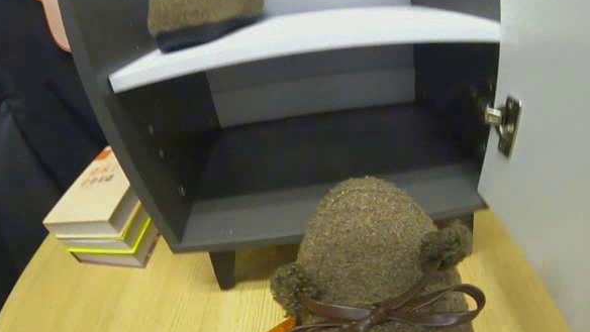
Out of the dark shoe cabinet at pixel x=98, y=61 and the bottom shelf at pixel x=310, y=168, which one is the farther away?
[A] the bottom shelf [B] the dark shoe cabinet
A
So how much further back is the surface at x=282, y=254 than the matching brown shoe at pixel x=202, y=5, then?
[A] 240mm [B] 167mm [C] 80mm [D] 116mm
B
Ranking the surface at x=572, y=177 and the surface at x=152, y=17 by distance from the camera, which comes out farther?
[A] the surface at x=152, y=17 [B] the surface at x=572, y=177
A
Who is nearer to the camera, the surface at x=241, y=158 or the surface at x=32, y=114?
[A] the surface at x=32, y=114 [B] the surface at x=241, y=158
B
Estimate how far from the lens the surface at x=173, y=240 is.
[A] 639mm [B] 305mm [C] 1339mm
B
